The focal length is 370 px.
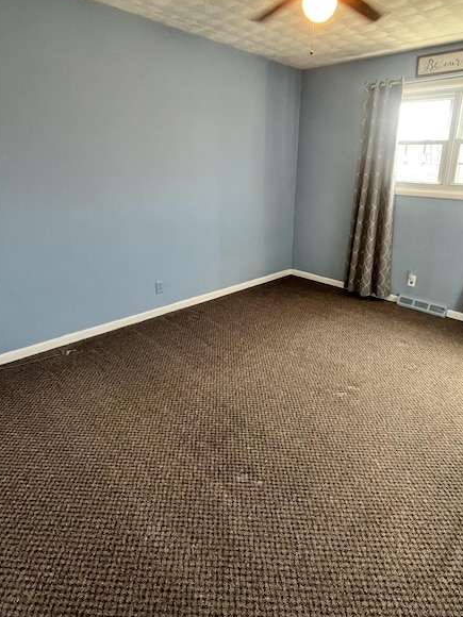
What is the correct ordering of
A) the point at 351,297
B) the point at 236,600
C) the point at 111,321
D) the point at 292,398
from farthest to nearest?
1. the point at 351,297
2. the point at 111,321
3. the point at 292,398
4. the point at 236,600

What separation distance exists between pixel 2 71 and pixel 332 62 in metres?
3.02

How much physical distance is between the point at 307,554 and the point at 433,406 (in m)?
1.27

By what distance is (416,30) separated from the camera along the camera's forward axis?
263cm

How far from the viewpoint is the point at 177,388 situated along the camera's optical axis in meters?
2.49

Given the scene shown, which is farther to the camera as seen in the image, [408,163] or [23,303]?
[408,163]

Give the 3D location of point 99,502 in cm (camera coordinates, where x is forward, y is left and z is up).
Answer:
(175, 55, -82)

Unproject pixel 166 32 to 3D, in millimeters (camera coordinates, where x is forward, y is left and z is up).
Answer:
(2869, 519, 2242)

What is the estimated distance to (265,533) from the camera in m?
1.58

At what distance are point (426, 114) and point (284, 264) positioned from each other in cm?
226

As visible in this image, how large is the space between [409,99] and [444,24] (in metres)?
0.82

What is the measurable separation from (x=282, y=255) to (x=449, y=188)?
202cm

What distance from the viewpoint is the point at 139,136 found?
2972 millimetres

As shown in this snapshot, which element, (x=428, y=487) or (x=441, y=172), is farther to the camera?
(x=441, y=172)

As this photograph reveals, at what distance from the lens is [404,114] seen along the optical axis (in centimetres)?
337

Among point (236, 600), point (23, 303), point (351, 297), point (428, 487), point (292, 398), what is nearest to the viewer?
point (236, 600)

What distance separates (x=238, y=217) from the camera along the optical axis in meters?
3.96

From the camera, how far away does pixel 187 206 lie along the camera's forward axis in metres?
3.48

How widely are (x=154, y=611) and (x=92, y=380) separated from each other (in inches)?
59.9

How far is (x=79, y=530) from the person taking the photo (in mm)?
1640

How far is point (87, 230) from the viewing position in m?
2.95

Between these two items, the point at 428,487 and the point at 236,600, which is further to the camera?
the point at 428,487

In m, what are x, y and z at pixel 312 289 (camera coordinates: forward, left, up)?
(4.26, -0.96, 0.23)
